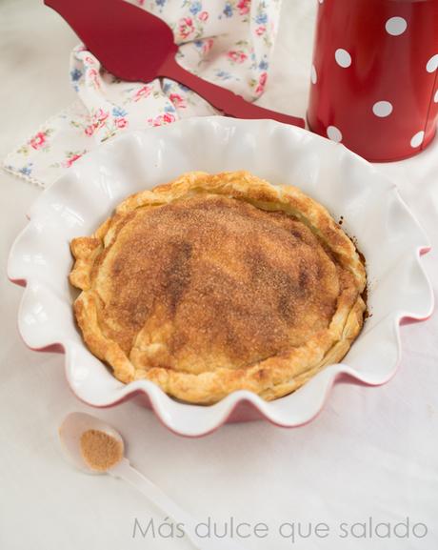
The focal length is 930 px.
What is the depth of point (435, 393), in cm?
59.9
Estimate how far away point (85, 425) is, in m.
0.582
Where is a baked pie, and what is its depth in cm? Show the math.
Pixel: (218, 289)
Endpoints: (72, 283), (364, 289)
Size in the image = sqrt((364 - 72)^2 + (289 - 283)^2) = 292 px
Real size ≈ 19.1 cm
Distance from the camera = focal length * real size / size in the image = 930 * 19.1 / 292 = 60.8 cm
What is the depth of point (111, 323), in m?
0.606
